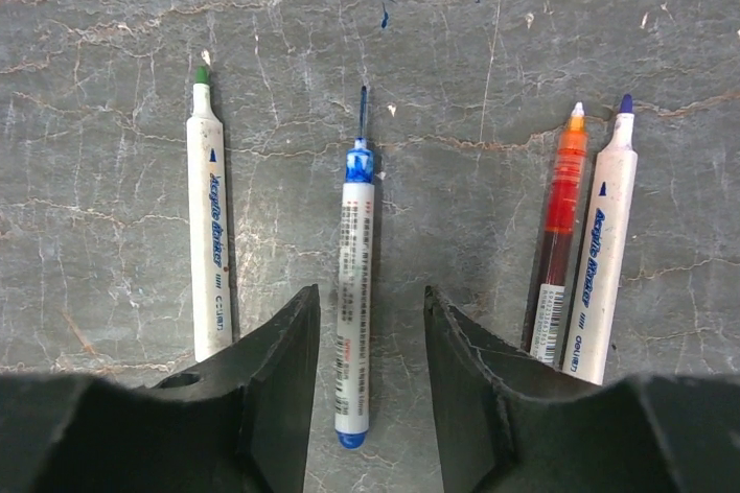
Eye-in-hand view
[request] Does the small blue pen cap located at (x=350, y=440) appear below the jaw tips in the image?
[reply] yes
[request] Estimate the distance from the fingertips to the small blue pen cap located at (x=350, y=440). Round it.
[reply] approx 2 in
